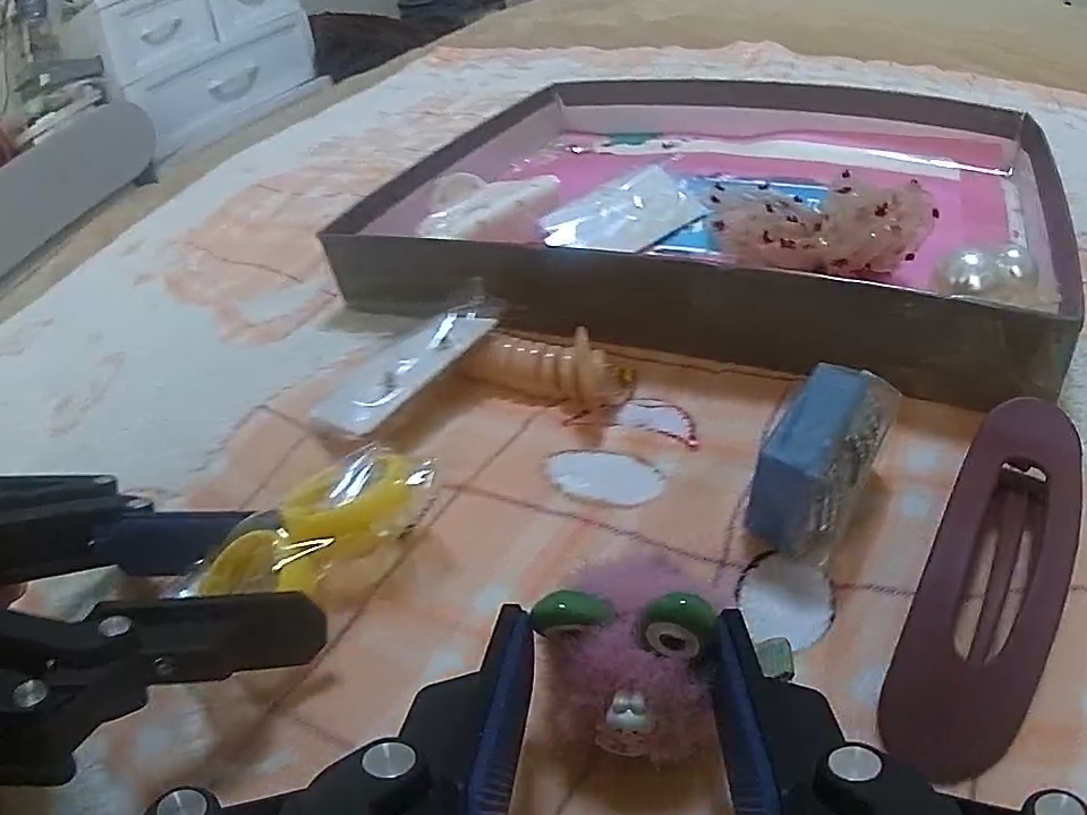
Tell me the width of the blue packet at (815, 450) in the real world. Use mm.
26 mm
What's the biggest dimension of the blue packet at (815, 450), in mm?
51 mm
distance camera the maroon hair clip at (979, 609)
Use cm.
13.4 cm
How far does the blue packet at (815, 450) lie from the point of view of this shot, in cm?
15.3 cm
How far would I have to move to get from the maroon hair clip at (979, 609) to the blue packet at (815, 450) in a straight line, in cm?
5.2 cm
